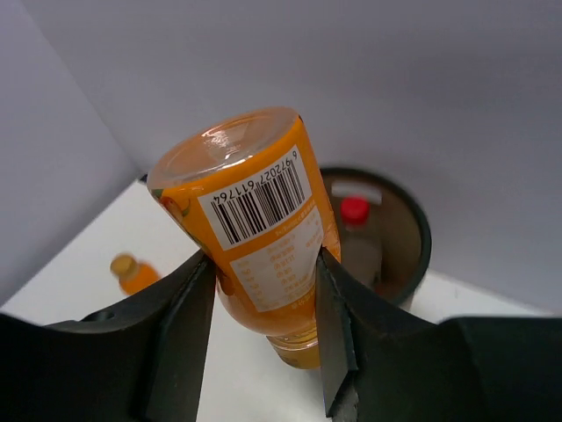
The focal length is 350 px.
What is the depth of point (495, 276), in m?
0.475
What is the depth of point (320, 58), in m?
0.387
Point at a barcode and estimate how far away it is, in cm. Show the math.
Position in the image: (244, 215)
Edges: (222, 225), (300, 183)
Span in the image = sqrt((300 - 222)**2 + (225 - 183)**2) = 89 px
True span ~ 3.1 cm
Distance from the camera = focal length * true span / span in the image = 350 * 3.1 / 89 = 12.2 cm
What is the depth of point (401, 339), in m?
0.044
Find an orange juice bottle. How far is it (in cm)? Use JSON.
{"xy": [241, 185], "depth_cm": 11.2}
